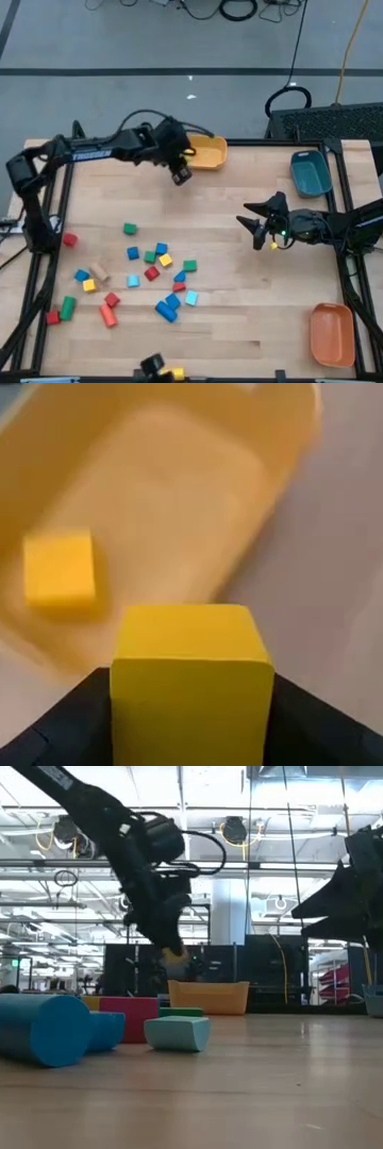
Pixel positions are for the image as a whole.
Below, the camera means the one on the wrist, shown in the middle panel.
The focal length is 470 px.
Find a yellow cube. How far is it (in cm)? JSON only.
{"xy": [190, 694], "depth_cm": 8.5}
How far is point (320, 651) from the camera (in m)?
0.204
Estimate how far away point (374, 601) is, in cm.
20.7
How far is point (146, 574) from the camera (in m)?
0.216
